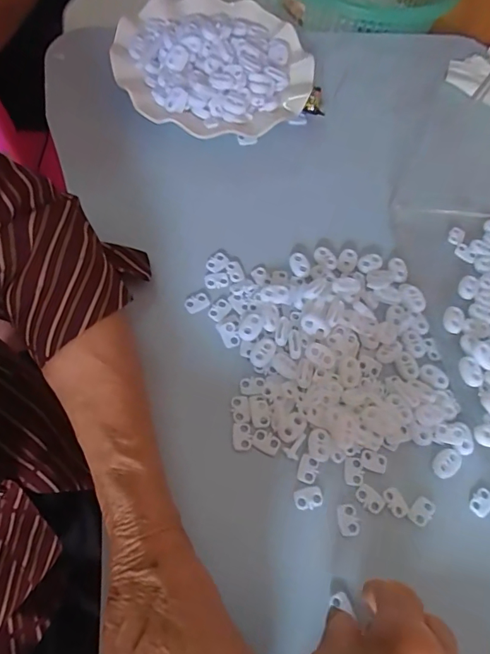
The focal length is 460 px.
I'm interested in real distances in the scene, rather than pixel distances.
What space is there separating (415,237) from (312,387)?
174 mm

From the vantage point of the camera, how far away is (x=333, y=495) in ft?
0.952

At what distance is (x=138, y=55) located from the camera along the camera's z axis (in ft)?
1.395

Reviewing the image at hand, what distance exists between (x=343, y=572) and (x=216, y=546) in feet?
0.259

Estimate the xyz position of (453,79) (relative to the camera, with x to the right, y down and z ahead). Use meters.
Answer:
(0.225, -0.267, 0.509)

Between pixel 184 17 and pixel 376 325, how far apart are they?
0.356 m

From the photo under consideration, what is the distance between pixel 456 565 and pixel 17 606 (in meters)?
0.320

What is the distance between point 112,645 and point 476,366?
0.283 metres

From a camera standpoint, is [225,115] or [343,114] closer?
[225,115]

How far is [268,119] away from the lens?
420 mm

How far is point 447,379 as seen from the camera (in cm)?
33.5

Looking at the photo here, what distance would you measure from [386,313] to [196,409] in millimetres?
166

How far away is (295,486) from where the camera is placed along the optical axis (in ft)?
0.950

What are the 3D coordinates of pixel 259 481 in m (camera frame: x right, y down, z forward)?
(0.009, 0.098, 0.288)

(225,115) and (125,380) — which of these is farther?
(225,115)

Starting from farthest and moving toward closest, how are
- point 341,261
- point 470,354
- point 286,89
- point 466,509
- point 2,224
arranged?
point 286,89
point 341,261
point 470,354
point 466,509
point 2,224

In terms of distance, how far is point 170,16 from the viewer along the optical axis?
1.486ft

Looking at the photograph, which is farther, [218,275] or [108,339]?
[218,275]

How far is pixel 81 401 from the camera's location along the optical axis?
10.30 inches

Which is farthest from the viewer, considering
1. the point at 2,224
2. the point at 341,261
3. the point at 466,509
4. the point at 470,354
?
the point at 341,261

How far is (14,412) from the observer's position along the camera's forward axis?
0.378 metres

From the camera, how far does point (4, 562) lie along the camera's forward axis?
0.349 m

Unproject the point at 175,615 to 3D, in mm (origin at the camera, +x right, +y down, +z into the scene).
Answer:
(-31, 127, 197)
